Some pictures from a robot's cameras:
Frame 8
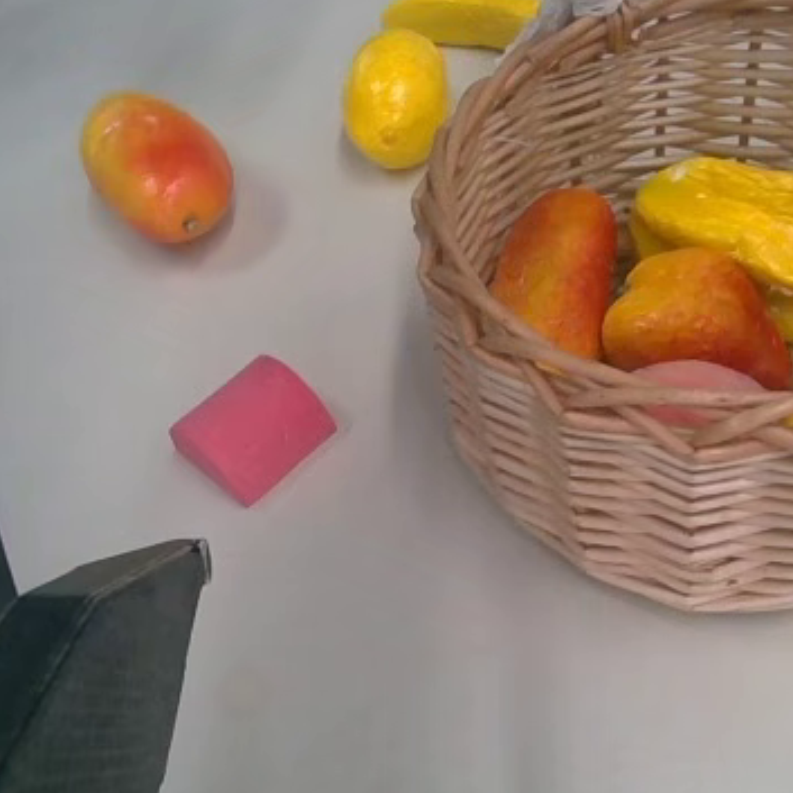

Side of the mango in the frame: left.
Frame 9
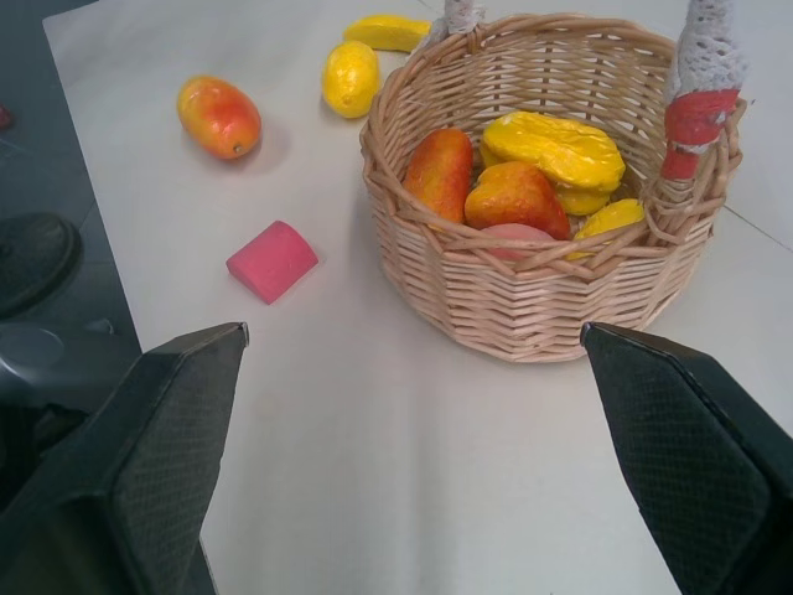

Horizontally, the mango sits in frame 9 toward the left.
